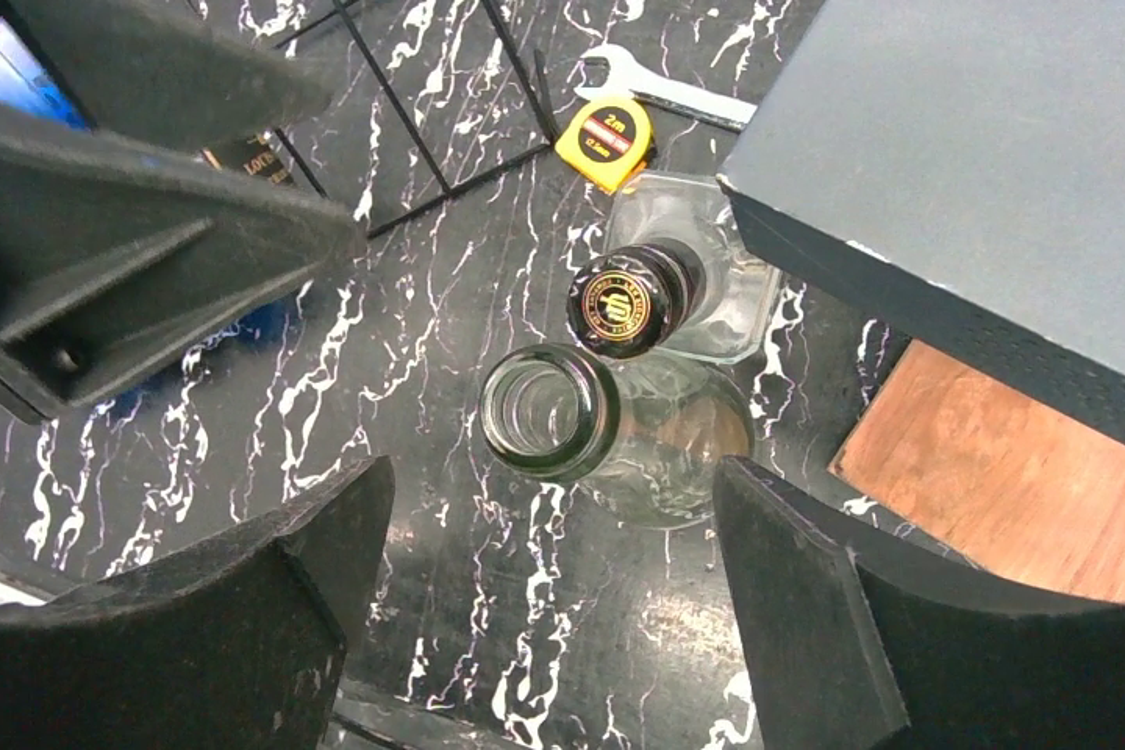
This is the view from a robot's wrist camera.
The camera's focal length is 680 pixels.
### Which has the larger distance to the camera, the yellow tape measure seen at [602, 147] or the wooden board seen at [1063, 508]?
That would be the yellow tape measure.

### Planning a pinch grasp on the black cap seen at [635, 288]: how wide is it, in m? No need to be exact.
Roughly 0.03 meters.

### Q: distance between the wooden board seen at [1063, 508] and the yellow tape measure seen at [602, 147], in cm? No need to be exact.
The distance is about 34 centimeters.

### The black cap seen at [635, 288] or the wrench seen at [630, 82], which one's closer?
Going with the black cap.

